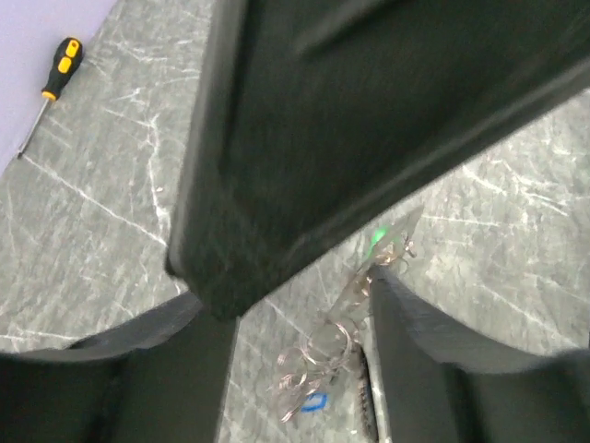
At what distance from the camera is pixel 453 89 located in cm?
4.9

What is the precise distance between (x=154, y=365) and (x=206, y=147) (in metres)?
0.047

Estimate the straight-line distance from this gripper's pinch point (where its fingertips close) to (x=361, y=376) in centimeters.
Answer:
22.2

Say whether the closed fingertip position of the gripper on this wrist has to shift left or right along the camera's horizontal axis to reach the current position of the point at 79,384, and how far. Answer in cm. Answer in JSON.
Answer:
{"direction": "left", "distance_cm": 3.2}

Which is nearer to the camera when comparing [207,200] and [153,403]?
[207,200]

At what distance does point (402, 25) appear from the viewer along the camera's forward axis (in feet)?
0.154

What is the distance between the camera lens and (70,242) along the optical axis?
484 millimetres

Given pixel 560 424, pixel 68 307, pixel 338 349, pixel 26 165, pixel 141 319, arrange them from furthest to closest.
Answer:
pixel 26 165
pixel 68 307
pixel 338 349
pixel 141 319
pixel 560 424

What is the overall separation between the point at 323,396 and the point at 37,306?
33.7cm

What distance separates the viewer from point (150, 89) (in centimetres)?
56.0

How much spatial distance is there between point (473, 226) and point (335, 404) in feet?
0.662

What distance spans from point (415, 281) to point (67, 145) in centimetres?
48.8

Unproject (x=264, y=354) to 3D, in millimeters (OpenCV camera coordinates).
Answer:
(-28, 122, 365)

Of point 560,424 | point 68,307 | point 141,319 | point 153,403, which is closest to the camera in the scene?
point 560,424

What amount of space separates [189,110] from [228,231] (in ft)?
1.676

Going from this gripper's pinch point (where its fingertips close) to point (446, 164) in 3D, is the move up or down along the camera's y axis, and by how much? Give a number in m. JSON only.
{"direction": "up", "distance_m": 0.026}

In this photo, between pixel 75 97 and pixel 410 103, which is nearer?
pixel 410 103

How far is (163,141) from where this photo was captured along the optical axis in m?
0.512

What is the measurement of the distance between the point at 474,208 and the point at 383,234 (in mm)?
90

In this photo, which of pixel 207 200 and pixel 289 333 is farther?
pixel 289 333

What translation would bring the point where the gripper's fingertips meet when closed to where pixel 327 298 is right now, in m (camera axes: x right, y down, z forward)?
(0.027, 0.054, 0.221)

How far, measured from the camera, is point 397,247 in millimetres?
369

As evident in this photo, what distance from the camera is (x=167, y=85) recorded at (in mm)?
554

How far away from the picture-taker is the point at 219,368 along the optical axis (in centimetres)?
12.1

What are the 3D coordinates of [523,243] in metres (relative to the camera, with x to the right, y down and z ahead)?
(0.205, 0.020, 0.341)

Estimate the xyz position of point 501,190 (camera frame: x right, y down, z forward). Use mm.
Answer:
(198, -29, 366)

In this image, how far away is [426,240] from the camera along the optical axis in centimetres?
36.7
